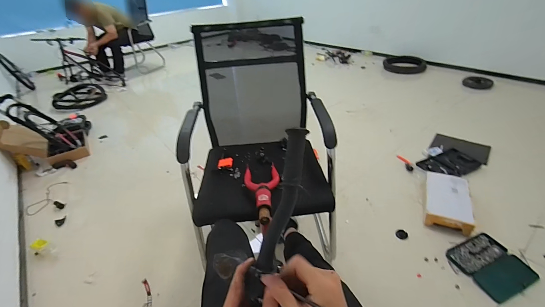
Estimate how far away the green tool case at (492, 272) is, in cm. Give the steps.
Edges: (464, 240), (522, 291)
Actual size ≈ 33.1 cm
Size in pixels = √((522 - 464)² + (291 - 240)²) = 77 px
Focal length ≈ 260 px
Depth = focal length × actual size / size in pixels = 260 × 33.1 / 77 = 111.8 cm
